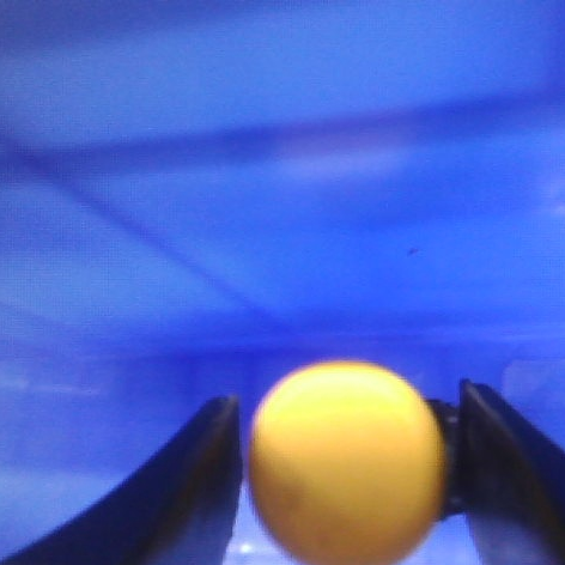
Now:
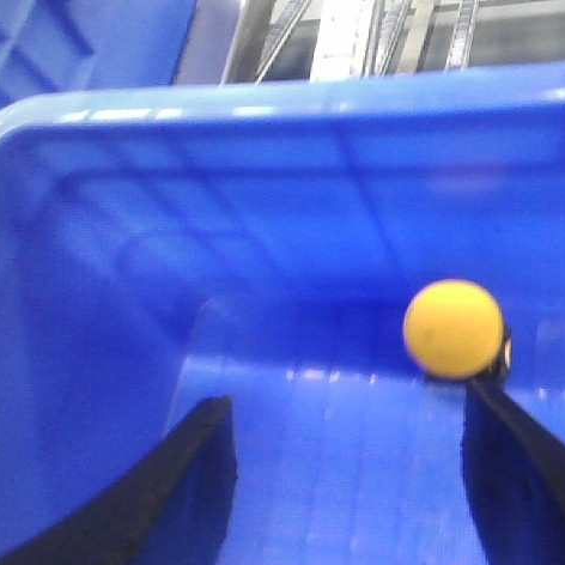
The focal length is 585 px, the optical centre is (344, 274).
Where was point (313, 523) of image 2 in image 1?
out of view
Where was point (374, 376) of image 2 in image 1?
hidden
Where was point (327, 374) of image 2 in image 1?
hidden
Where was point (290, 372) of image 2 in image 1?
hidden
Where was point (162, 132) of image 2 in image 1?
out of view
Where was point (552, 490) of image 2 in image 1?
on the gripper
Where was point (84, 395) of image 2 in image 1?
out of view
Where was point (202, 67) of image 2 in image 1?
out of view
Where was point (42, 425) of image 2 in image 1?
out of view
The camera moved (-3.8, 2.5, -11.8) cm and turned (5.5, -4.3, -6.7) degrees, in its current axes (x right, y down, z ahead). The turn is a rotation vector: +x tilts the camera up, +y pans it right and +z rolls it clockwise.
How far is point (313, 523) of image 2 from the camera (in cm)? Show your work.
Match in image 1: out of view, so can't triangulate
Depth: about 26.7 cm
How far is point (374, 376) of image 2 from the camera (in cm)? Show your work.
Match in image 1: hidden, so can't triangulate
Depth: about 29.5 cm
